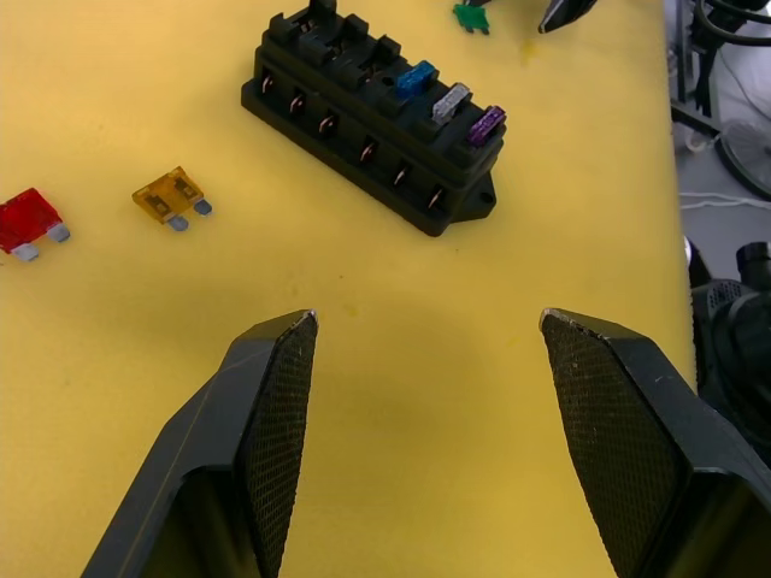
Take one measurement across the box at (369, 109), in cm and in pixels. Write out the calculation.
Physical size ≈ 10.2 cm
Endpoints: (261, 39), (494, 191)
Size in the image = √((494 − 261)² + (191 − 39)²) = 278 px
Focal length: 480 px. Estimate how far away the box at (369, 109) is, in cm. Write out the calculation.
Distance = focal length × physical size / size in the image = 480 × 10.2 / 278 = 17.6 cm
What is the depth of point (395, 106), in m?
0.160
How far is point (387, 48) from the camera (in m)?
0.174
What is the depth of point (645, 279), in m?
0.198
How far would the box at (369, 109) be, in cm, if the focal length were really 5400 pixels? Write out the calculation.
Distance = focal length × physical size / size in the image = 5400 × 10.2 / 278 = 198.1 cm
